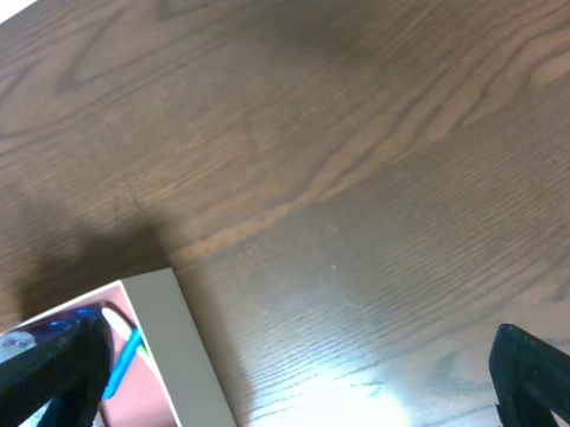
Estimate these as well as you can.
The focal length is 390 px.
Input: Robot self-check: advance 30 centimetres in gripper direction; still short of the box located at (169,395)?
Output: no
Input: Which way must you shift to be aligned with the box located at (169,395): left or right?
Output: left
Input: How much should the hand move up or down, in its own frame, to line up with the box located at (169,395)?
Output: down 18.8 centimetres
